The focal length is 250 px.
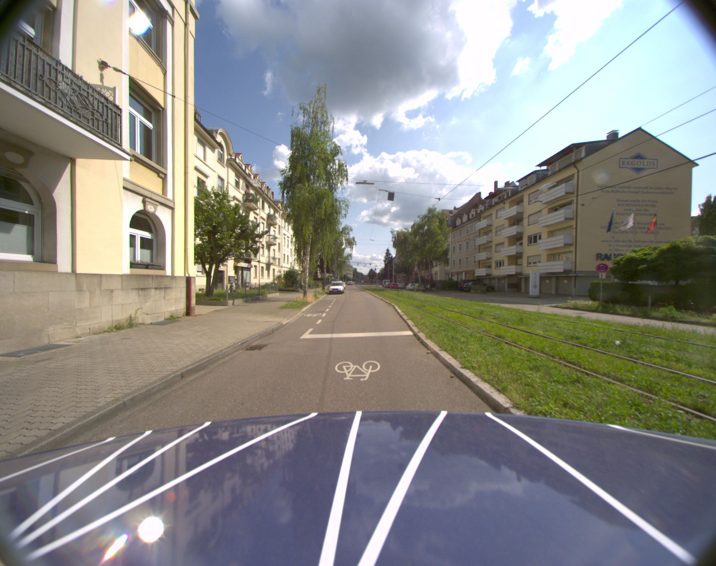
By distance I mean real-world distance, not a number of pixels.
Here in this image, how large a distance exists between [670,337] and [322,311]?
12.9 meters

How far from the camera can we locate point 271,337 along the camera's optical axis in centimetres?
794

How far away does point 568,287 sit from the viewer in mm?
28555

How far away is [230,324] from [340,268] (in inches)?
2487

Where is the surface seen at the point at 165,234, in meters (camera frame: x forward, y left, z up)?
(8.84, 6.81, 1.79)

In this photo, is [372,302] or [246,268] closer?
[372,302]

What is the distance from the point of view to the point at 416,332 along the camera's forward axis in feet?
24.0

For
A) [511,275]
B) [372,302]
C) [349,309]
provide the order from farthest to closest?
1. [511,275]
2. [372,302]
3. [349,309]

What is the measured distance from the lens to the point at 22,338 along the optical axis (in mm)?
4856

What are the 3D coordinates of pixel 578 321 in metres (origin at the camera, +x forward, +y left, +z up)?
(10.25, -8.93, -1.45)

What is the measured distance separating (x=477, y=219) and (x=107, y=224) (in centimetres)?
5226

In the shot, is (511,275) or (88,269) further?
(511,275)

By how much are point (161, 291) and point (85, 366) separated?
4.43 meters

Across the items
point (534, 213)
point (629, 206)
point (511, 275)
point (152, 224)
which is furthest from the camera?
point (511, 275)

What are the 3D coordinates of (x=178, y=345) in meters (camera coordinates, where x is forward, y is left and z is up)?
(6.18, 4.44, -1.47)

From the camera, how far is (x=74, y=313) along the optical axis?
577 cm

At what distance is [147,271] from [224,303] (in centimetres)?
550

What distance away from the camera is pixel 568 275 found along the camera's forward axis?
90.3 ft

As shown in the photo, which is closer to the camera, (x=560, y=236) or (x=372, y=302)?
(x=372, y=302)

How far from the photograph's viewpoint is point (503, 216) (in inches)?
1511

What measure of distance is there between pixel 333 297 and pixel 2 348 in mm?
20433

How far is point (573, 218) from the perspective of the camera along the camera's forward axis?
27.4 metres

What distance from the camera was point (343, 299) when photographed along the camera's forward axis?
21987mm
